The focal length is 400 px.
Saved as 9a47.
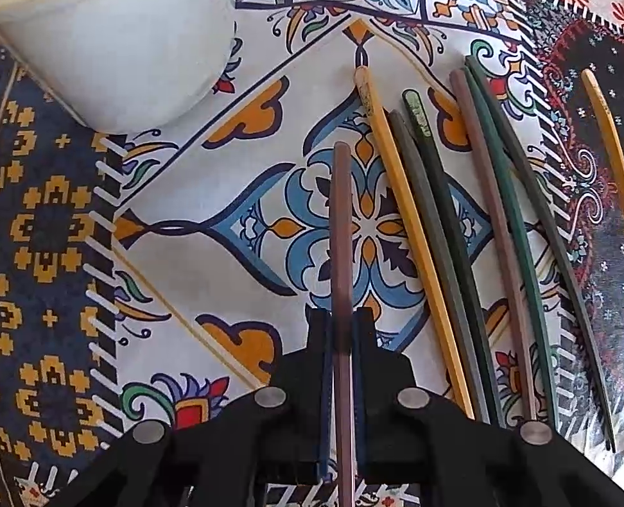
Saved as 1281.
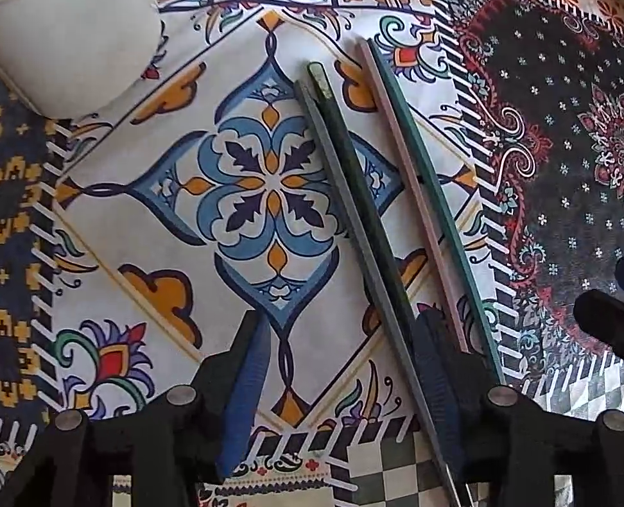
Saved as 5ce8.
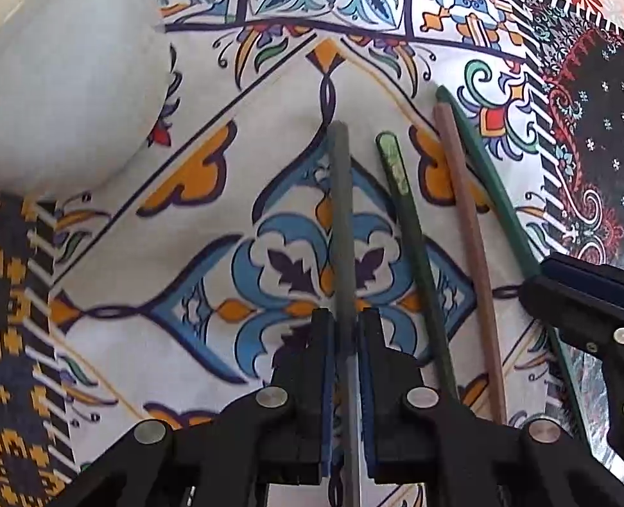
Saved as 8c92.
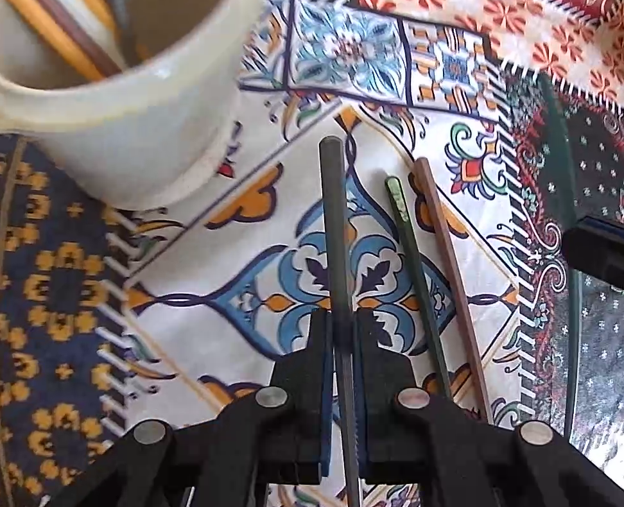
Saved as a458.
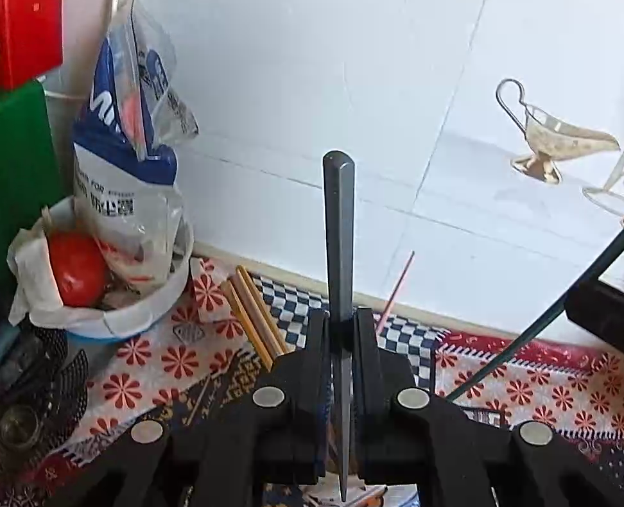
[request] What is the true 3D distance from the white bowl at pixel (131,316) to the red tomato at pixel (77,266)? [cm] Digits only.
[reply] 7.0
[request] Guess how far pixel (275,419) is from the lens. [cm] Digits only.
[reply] 7.8
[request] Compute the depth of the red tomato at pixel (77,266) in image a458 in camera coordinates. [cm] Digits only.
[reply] 32.5
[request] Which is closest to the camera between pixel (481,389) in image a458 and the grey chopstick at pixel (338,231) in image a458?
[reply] grey chopstick at pixel (338,231) in image a458
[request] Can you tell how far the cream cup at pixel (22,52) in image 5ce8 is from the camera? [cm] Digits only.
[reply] 4.6
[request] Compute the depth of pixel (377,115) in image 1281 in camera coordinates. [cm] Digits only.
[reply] 17.7
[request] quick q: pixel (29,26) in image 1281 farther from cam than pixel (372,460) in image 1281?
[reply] no
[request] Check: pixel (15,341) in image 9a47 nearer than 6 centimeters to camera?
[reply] no
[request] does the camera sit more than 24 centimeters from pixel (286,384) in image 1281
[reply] no
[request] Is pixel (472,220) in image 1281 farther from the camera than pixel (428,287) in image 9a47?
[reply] yes
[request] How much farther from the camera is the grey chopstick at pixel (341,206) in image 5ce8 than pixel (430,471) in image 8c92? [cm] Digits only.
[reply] 7.0
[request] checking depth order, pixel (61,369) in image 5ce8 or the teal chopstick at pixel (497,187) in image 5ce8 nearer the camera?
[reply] pixel (61,369) in image 5ce8
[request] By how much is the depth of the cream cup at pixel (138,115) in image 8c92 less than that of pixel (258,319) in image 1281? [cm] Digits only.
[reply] 2.8
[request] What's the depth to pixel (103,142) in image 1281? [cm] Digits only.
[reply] 15.5
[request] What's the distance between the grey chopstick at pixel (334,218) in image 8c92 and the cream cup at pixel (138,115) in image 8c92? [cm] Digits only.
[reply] 6.4
